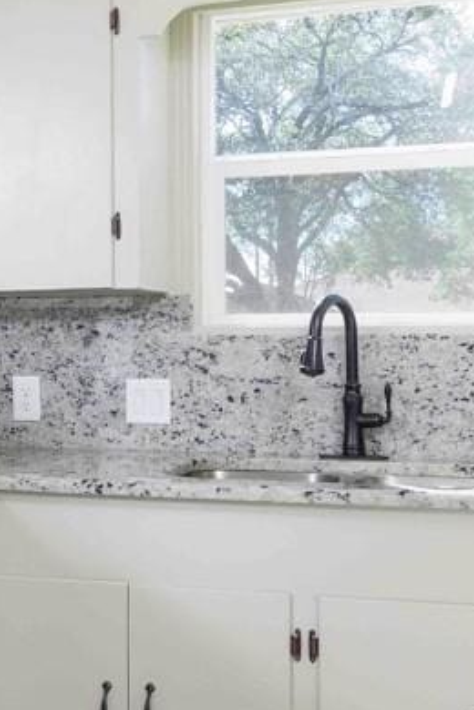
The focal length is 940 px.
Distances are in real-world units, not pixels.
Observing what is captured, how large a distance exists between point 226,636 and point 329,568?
0.89 feet

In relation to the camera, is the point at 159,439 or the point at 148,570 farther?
the point at 159,439

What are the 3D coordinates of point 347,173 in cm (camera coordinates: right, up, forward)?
(30, 48, 254)

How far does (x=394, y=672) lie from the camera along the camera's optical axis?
6.25ft

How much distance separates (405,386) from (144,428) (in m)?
0.73

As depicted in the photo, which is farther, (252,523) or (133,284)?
(133,284)

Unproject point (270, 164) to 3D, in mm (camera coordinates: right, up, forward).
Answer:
(93, 517, 2596)

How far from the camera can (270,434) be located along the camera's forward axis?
2.52 meters

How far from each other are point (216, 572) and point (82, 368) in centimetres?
88

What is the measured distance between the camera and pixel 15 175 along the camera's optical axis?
2.43 m

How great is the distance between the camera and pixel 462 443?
93.8 inches

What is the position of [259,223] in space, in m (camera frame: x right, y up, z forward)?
(0.06, 0.36, 2.62)

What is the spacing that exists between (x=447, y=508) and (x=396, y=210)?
0.95 meters

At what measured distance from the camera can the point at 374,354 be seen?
2.46 metres

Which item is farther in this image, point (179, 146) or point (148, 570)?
point (179, 146)

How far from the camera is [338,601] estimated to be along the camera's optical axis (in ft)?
6.37

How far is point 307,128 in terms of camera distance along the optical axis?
102 inches

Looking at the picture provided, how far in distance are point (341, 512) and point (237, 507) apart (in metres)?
0.22

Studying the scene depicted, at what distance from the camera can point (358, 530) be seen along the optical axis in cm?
193

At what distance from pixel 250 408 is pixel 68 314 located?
1.97 feet

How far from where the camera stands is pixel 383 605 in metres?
1.91
